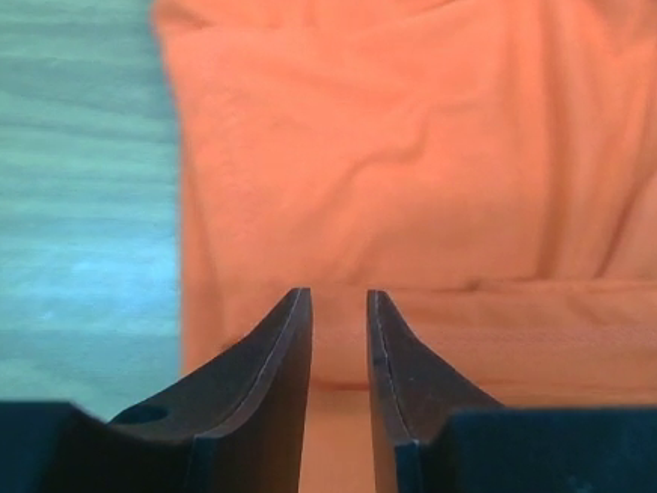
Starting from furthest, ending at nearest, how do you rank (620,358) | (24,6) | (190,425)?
(24,6) → (620,358) → (190,425)

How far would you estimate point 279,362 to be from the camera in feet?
0.316

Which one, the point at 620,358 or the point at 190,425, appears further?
the point at 620,358

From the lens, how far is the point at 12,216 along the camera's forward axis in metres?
0.207

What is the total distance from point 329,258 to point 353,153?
0.123ft

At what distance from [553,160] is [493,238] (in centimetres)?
3.7

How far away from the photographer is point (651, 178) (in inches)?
8.07

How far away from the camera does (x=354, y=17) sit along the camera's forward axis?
20.9 centimetres

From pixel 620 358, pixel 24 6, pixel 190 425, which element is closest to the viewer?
pixel 190 425

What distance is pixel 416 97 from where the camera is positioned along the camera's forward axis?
207mm

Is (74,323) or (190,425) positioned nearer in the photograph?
(190,425)

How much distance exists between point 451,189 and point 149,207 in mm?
106

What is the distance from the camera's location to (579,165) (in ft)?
0.678

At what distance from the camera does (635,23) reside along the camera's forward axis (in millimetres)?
210

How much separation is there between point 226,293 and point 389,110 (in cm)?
8.4

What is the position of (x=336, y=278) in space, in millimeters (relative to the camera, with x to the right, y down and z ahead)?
(3, 11, 204)

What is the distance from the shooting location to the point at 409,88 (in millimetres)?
207

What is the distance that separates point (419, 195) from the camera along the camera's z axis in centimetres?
20.7

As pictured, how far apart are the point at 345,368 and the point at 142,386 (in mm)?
71

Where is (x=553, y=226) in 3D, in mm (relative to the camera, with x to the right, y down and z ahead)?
(83, -7, 211)

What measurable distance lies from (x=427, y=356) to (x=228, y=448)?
4.9cm

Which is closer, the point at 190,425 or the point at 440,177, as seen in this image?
the point at 190,425

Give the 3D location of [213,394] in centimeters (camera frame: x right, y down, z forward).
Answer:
(-1.6, 2.1, 8.4)
